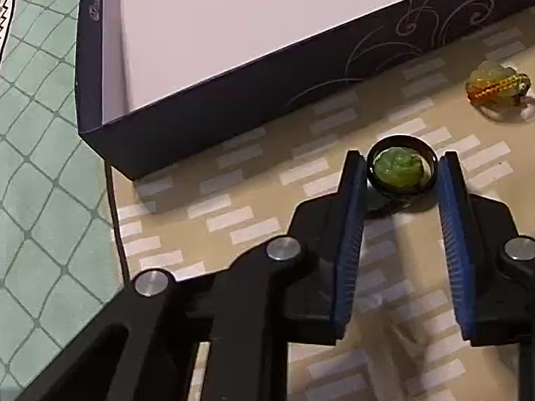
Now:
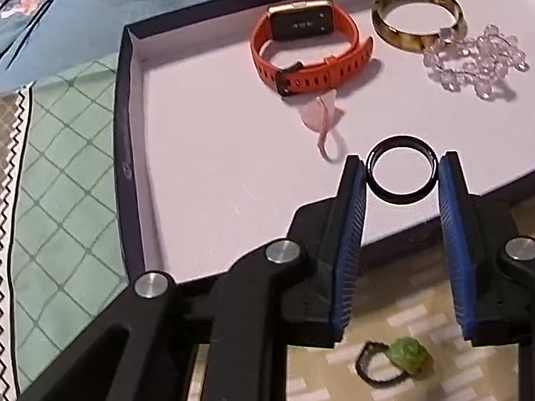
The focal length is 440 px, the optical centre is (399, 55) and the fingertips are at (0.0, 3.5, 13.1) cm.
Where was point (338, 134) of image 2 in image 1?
out of view
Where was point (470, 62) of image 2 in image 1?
out of view
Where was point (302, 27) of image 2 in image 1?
out of view
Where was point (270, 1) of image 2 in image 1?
out of view
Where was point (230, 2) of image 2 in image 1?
out of view
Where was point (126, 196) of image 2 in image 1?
[89, 31]
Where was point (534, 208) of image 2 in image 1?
out of view
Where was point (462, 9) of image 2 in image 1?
out of view
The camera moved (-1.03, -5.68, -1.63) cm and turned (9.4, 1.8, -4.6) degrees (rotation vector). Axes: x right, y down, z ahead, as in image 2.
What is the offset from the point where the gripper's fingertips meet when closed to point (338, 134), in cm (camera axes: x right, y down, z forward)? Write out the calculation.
In image 1: out of view, so can't triangulate
Depth ≈ 22.5 cm
Right of the camera = (x − centre x) × depth ÷ focal length = (338 − 399) × 22.5 ÷ 440 = -3.1 cm
Down from the camera = (y − centre y) × depth ÷ focal length = (134 − 55) × 22.5 ÷ 440 = 4.0 cm
Offset = (right, down, depth) − fingertips = (-3.1, 4.0, 22.5) − (0.0, 3.5, 13.1) = (-3.1, 0.5, 9.4) cm
Between the fingers? no
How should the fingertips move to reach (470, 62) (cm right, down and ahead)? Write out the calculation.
In image 1: out of view, so can't triangulate
Depth ≈ 27.1 cm
Right of the camera = (x − centre x) × depth ÷ focal length = (470 − 399) × 27.1 ÷ 440 = 4.4 cm
Down from the camera = (y − centre y) × depth ÷ focal length = (62 − 55) × 27.1 ÷ 440 = 0.4 cm
Offset = (right, down, depth) − fingertips = (4.4, 0.4, 27.1) − (0.0, 3.5, 13.1) = (4.4, -3.1, 14.0) cm
Between the fingers? no
